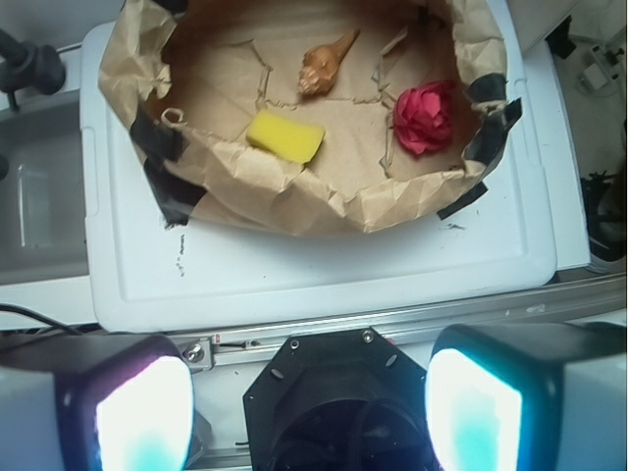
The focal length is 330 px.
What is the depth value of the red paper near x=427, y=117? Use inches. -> about 9.4 inches
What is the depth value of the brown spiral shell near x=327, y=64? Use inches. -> about 10.5 inches
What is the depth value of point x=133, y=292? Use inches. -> about 11.3 inches
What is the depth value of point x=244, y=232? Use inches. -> about 11.4 inches
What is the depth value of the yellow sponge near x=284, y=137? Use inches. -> about 10.1 inches
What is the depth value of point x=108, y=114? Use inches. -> about 11.7 inches
